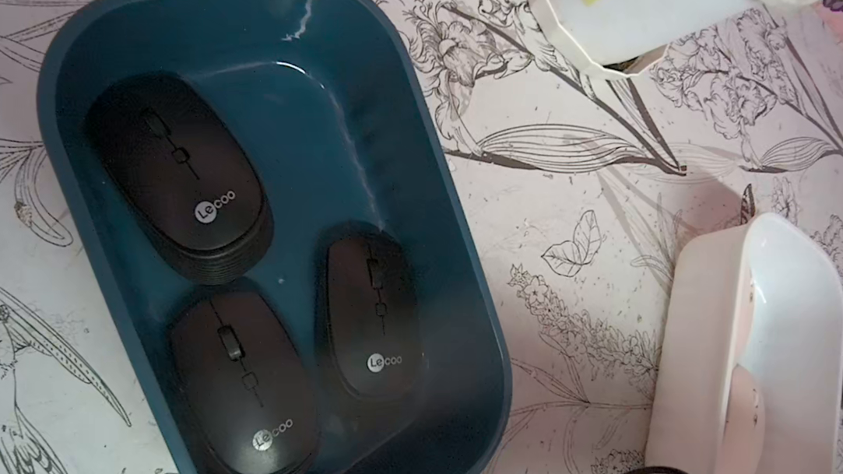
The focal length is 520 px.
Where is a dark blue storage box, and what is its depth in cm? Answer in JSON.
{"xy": [326, 145], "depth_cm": 30.7}
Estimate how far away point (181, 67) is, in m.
0.265
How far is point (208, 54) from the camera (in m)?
0.266
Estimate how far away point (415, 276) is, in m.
0.313
